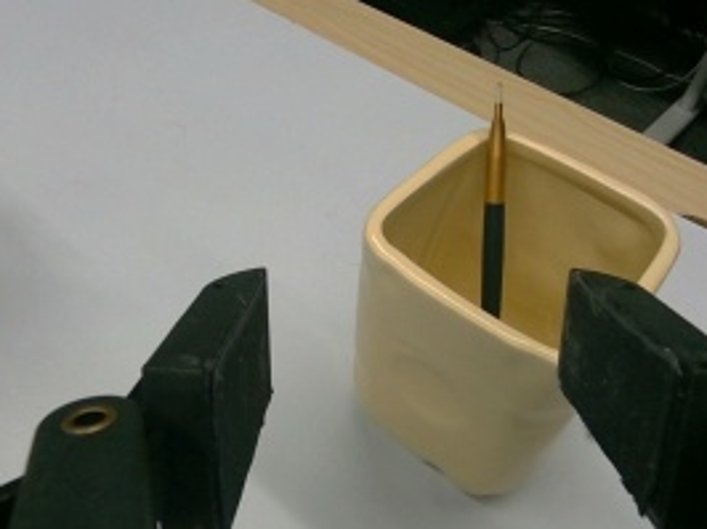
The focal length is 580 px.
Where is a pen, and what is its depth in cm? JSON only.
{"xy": [493, 208], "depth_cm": 21.1}
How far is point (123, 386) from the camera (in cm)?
25.8
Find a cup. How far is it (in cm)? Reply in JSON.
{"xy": [471, 384], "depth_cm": 17.5}
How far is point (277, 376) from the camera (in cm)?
26.7
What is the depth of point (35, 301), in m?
0.284
